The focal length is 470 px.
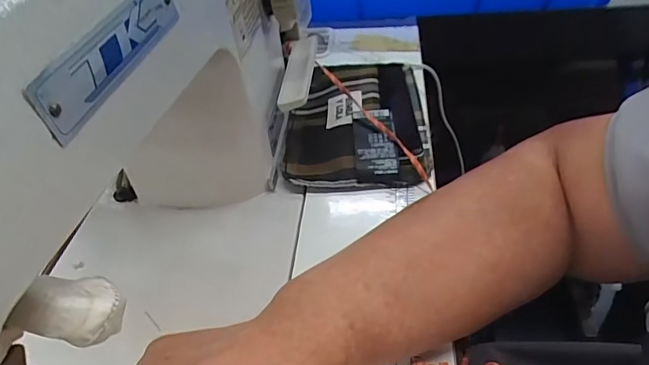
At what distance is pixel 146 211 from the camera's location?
1.289 feet

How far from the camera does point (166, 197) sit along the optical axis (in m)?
0.386

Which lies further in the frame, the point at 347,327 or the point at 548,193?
the point at 548,193

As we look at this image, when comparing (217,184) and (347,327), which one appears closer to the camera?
(347,327)

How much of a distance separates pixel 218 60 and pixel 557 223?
0.240 m

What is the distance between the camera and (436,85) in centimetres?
52.7

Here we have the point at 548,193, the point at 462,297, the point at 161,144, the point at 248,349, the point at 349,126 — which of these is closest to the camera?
the point at 248,349

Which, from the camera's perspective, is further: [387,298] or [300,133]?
[300,133]

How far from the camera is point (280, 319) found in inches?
9.62

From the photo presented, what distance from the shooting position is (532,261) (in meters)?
0.280

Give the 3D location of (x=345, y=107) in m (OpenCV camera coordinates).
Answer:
(0.021, -0.073, 0.458)

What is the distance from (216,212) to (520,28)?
53.6 cm

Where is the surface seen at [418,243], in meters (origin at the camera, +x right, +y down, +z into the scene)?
(0.055, 0.036, 0.272)

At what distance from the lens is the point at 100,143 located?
1.158 ft

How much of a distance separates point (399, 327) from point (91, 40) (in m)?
0.191

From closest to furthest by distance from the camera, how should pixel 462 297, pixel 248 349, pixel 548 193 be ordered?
pixel 248 349 < pixel 462 297 < pixel 548 193

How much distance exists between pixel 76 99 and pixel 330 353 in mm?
158

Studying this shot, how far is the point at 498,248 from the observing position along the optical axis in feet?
0.893

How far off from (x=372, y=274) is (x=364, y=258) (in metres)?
0.014

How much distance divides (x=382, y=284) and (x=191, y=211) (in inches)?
7.77

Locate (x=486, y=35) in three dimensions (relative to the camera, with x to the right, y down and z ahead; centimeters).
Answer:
(23.6, -21.4, 67.4)

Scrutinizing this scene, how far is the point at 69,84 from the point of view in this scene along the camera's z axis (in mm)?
165

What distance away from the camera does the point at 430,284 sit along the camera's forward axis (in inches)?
10.10
